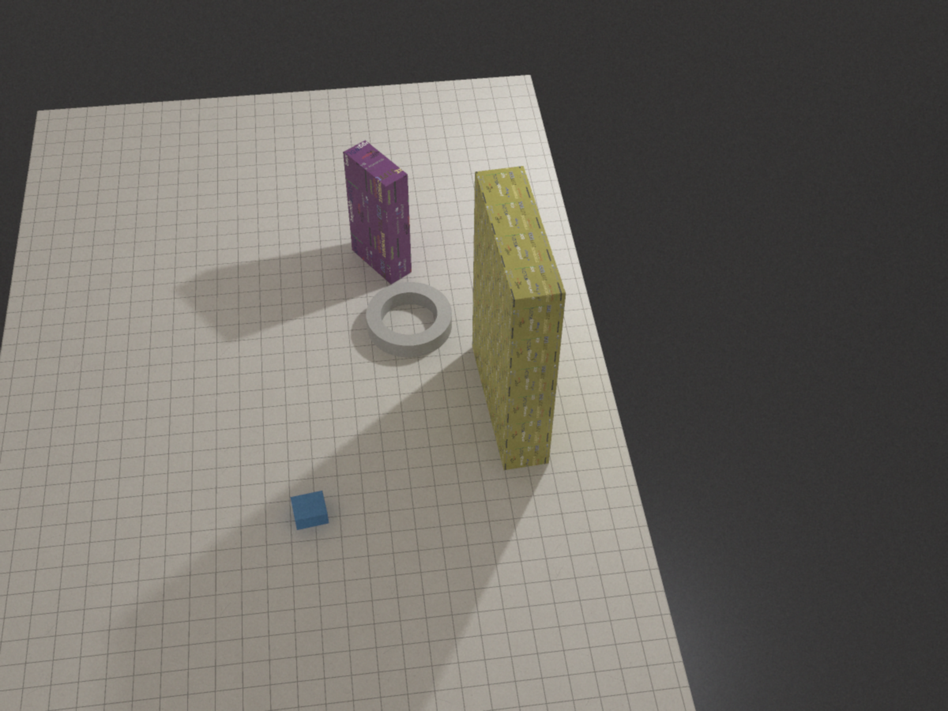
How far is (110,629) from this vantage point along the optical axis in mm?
1361

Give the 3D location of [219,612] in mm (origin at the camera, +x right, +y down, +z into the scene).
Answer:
(-287, 289, 1376)

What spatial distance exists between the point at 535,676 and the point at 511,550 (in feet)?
0.52

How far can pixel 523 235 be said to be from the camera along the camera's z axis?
4.357ft

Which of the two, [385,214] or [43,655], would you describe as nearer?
[43,655]

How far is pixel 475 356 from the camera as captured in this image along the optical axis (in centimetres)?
161.5

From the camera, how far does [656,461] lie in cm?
228.7

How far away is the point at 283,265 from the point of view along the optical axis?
1725mm

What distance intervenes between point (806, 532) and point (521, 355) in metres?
1.06

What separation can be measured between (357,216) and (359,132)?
11.33 inches

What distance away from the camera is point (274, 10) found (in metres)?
3.20

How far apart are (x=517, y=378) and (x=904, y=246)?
159.0cm

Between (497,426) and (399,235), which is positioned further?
(399,235)

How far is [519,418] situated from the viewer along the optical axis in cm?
142.7

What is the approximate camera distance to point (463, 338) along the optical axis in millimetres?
1641

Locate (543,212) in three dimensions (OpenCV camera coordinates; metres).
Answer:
(0.103, -0.210, 1.800)

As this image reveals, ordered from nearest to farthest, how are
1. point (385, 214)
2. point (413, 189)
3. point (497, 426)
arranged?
point (497, 426) → point (385, 214) → point (413, 189)
